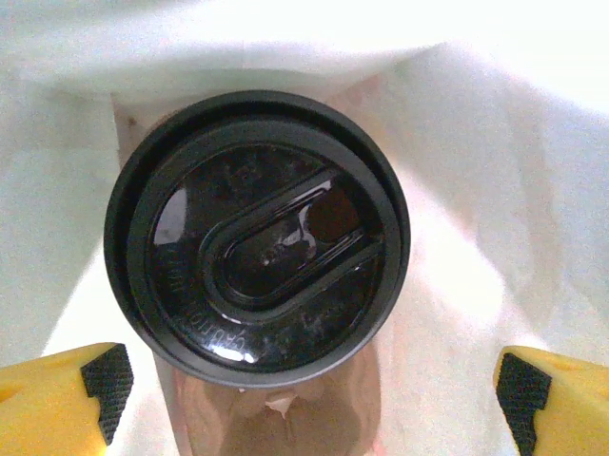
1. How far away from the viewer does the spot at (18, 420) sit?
0.060 meters
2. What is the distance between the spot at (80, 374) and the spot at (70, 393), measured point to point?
0.004 meters
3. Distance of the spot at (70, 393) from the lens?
0.072 meters
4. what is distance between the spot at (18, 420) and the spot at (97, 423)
0.024 meters
